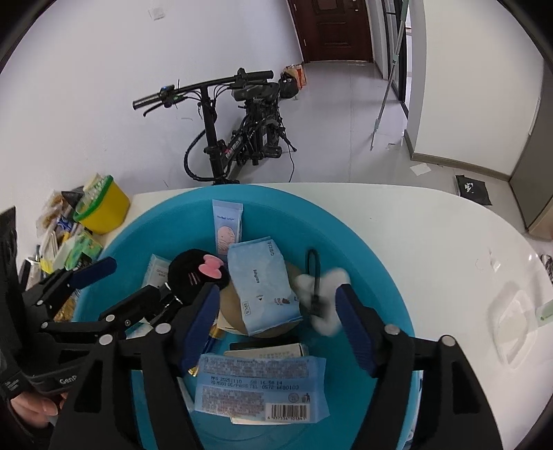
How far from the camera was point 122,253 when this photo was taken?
197mm

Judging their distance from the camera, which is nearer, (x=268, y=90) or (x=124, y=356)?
(x=124, y=356)

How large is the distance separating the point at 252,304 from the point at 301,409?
3.04 inches

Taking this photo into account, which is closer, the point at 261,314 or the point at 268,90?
the point at 261,314

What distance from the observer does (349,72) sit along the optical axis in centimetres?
221.6

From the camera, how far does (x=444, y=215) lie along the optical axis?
21.1cm

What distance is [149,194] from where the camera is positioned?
39.0 cm

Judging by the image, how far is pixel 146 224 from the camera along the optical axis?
0.650ft

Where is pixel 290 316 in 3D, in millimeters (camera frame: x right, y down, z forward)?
(10, 56, 133)

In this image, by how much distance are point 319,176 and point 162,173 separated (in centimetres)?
88.3

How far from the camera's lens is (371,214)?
23.9cm

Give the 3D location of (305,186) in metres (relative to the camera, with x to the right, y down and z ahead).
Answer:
(0.040, -0.062, 0.284)

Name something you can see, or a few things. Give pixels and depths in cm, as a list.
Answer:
- table (449, 242): 19.2 cm

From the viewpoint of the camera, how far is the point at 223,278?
0.536 ft

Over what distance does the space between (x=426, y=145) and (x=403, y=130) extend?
0.387 metres

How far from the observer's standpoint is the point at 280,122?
4.126 ft

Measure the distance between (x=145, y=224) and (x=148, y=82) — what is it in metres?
0.884

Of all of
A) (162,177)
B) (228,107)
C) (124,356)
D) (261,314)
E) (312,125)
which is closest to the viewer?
(124,356)
